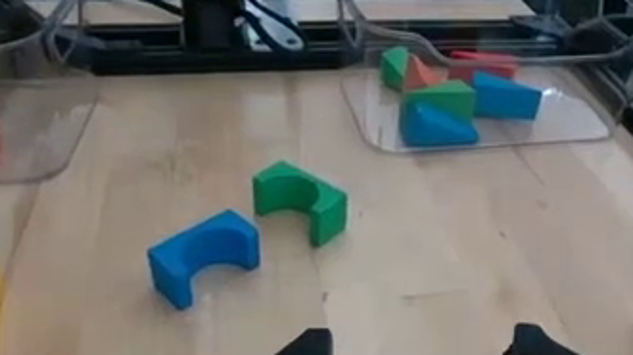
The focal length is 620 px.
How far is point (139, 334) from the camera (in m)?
0.35
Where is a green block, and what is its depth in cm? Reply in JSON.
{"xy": [288, 190], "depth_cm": 43.0}
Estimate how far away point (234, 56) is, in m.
0.58
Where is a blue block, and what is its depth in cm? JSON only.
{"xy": [219, 240], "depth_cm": 38.1}
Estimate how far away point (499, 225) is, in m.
0.45
